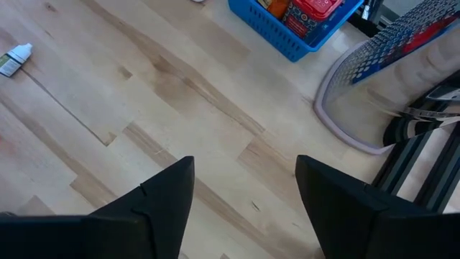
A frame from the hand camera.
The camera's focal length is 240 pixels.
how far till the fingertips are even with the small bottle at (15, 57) 19.6 cm
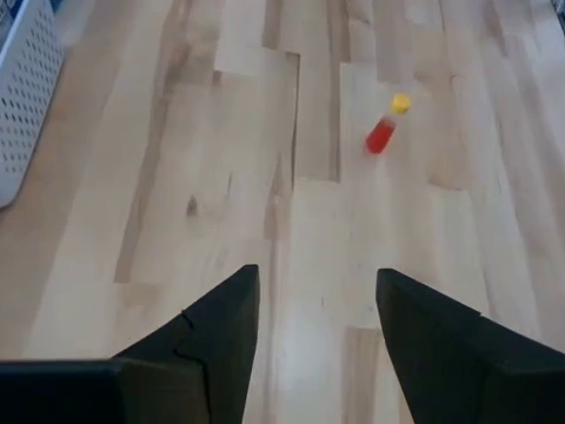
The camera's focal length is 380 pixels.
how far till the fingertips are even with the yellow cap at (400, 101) 23.8 cm
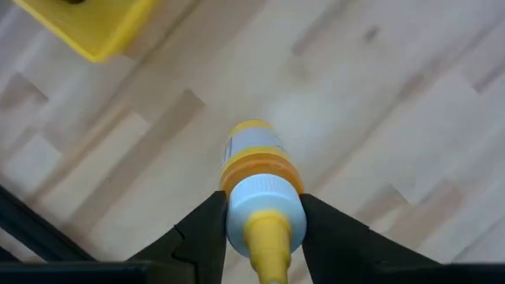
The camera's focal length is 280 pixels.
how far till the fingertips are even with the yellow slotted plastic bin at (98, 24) 18.2 cm
